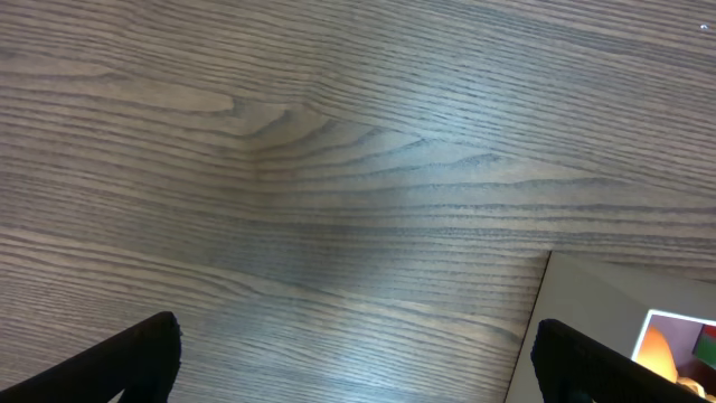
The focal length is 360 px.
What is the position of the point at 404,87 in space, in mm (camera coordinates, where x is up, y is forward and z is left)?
(77, 244, -30)

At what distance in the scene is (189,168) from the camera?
0.829 feet

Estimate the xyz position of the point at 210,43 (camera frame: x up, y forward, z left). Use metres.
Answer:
(0.106, 0.239, 0.099)

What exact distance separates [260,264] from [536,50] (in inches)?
9.50

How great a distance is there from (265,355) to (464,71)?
252 millimetres

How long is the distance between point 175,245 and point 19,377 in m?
0.166

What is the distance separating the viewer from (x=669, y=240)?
26.3 centimetres

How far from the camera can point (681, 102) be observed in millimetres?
246

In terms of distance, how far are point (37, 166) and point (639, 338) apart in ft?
1.252

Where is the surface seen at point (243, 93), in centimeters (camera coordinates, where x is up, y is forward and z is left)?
(7.4, 24.4, 7.9)

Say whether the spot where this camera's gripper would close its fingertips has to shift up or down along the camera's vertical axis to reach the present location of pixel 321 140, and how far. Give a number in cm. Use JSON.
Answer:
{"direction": "up", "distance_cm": 7.6}

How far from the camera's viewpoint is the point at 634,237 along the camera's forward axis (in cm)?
26.3

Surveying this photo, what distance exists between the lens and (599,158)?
0.253 meters

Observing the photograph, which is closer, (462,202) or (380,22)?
(380,22)

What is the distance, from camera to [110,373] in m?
0.069

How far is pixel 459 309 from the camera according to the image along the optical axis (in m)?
0.271

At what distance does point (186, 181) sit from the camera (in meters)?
0.254

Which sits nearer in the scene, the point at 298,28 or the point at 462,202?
the point at 298,28

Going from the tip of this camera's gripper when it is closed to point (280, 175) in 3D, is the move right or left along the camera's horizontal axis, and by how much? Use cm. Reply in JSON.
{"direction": "left", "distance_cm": 5.5}

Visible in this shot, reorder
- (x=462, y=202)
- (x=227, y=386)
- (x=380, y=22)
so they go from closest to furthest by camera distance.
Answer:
(x=380, y=22), (x=462, y=202), (x=227, y=386)

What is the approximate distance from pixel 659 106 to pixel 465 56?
0.139m

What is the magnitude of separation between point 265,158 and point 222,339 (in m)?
0.142

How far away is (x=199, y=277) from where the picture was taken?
26.6 cm

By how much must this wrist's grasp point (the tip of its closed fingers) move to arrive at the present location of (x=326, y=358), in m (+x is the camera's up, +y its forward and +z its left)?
(-0.086, 0.182, 0.025)

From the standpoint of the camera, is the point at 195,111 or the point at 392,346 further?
the point at 392,346

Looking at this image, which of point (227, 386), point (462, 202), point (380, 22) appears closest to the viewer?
point (380, 22)

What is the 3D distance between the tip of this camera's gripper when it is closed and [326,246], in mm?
169
